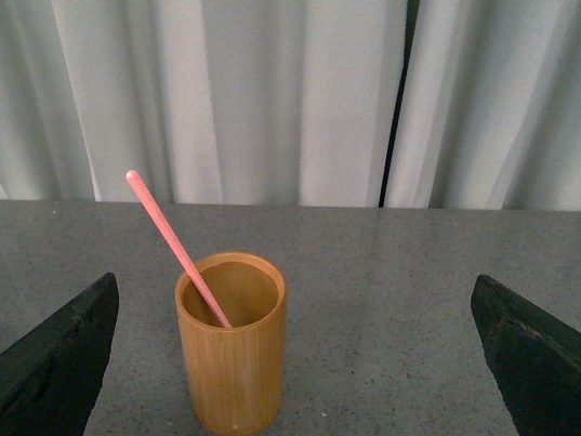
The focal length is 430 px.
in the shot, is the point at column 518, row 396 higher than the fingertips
No.
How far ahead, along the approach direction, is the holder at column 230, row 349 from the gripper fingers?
11.9 centimeters.
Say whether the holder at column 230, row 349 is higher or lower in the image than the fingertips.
The holder at column 230, row 349 is lower in the image.
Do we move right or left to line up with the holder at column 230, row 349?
Pretty sure it's left.
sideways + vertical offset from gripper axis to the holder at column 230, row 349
Go 2.2 centimeters left and 16.6 centimeters down.
